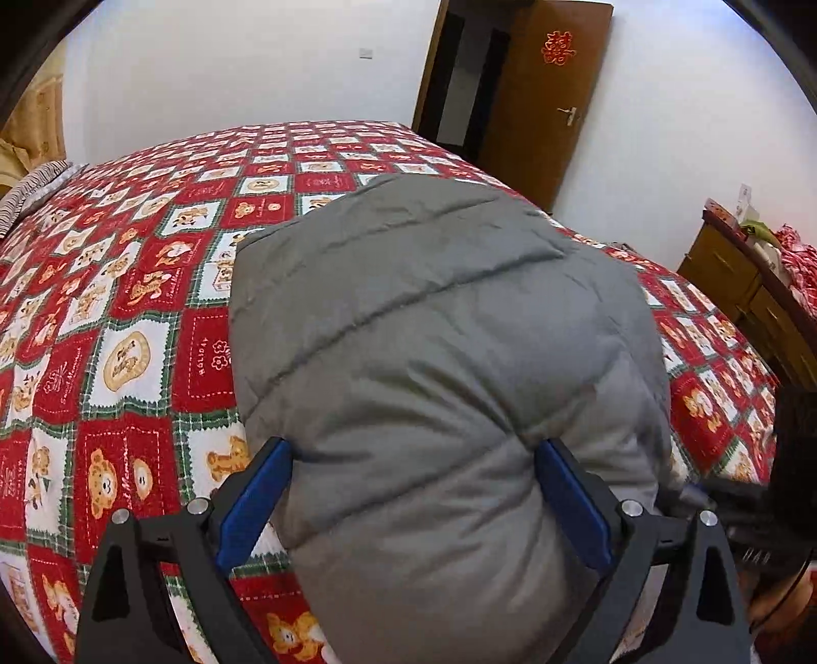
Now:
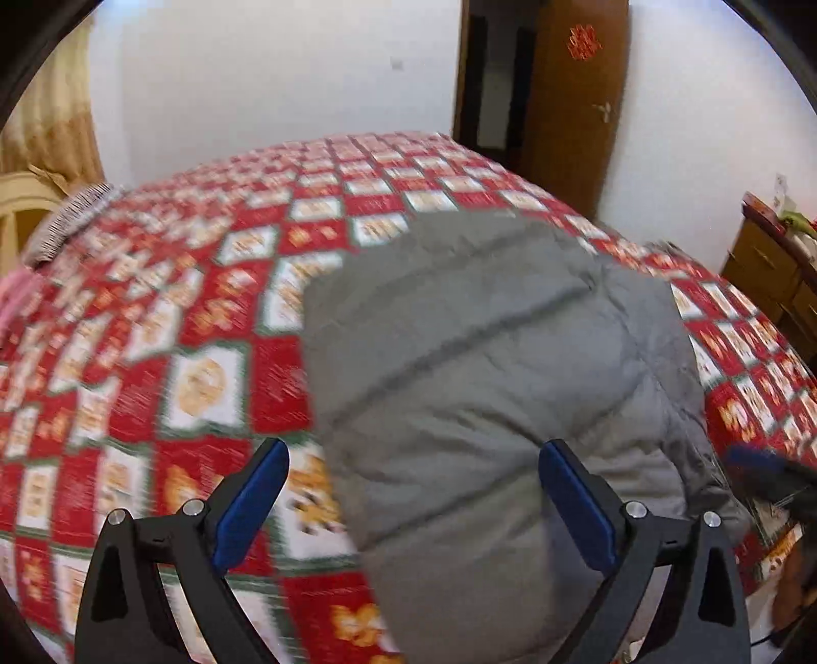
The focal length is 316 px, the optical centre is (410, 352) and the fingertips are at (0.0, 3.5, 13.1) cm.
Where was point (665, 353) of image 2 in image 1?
[637, 331]
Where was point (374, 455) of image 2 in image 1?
[308, 430]
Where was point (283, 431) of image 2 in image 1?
[207, 409]
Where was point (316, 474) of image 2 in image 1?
[237, 457]
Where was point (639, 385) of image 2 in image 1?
[614, 361]
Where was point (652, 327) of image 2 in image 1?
[624, 303]
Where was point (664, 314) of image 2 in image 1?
[632, 295]
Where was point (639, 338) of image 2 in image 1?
[612, 312]
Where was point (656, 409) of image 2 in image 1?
[633, 389]
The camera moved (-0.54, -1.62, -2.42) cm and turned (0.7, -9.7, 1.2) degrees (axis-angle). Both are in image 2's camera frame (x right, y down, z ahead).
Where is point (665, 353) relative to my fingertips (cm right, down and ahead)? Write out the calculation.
Match in image 1: (637, 331)
Lens distortion: too large to triangulate
Estimated depth ≈ 15.0 cm
Right of the camera ≈ 15.9 cm
Down from the camera ≈ 0.0 cm
Offset = (right, down, depth) − fingertips = (15.9, 0.0, 15.0) − (0.0, 3.5, 13.1) = (15.9, -3.5, 1.9) cm
Between the fingers? no
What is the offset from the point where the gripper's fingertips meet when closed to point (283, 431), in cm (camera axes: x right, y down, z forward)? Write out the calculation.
Match in image 1: (207, 409)
Lens distortion: too large to triangulate
Estimated depth ≈ 20.0 cm
Right of the camera ≈ -8.7 cm
Down from the camera ≈ 5.4 cm
Offset = (right, down, depth) − fingertips = (-8.7, 5.4, 20.0) − (0.0, 3.5, 13.1) = (-8.7, 1.9, 6.9) cm
Between the fingers? no
